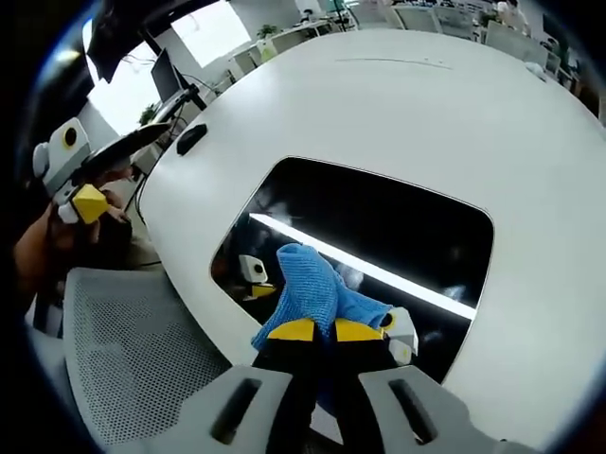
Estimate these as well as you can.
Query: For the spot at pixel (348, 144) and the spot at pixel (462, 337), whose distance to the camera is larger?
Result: The spot at pixel (348, 144)
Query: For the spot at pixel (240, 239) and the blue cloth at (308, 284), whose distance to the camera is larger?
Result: The spot at pixel (240, 239)
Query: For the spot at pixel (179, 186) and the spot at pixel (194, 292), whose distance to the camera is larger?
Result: The spot at pixel (179, 186)
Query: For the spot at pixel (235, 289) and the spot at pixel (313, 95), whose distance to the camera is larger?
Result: The spot at pixel (313, 95)
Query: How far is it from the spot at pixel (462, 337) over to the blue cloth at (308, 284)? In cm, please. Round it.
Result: About 11 cm
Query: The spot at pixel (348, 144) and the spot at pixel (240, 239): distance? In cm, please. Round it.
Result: About 16 cm
